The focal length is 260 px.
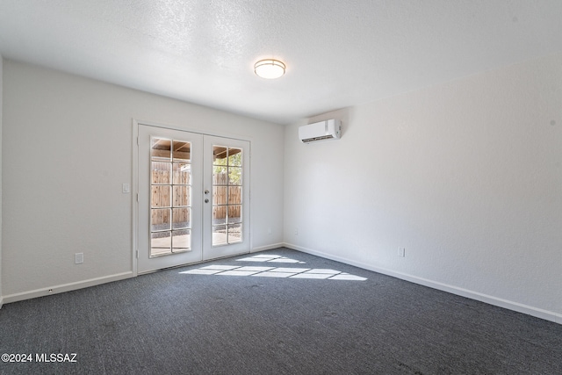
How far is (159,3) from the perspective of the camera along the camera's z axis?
1.92 metres

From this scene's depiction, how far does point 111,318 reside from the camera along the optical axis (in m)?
2.49

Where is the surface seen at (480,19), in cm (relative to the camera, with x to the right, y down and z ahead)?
(155, -130, 204)

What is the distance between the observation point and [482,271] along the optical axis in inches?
115

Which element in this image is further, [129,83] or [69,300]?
[129,83]

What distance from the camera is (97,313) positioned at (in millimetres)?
2586

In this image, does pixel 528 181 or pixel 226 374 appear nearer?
pixel 226 374

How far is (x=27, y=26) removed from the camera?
2.21 m

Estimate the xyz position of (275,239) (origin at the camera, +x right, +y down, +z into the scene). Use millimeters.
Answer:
(-116, 1054, 5371)

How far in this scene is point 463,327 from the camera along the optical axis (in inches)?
94.4

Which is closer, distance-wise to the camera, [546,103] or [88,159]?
[546,103]

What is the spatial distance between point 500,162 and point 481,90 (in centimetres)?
83

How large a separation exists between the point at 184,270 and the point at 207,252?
1.75 feet

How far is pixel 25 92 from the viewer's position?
9.34 ft

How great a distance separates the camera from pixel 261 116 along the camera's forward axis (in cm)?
482

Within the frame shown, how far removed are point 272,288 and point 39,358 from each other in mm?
2124

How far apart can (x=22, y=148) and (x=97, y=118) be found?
80 centimetres

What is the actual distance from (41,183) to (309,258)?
3.81 m

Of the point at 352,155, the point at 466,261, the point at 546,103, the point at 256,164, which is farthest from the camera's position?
the point at 256,164

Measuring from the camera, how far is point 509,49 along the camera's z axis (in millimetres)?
2443

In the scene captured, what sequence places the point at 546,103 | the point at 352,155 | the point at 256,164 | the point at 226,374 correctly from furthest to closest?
the point at 256,164 > the point at 352,155 > the point at 546,103 > the point at 226,374

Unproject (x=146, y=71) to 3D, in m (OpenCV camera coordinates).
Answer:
(-1.54, -1.33, 3.02)

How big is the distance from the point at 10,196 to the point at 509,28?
4930 millimetres
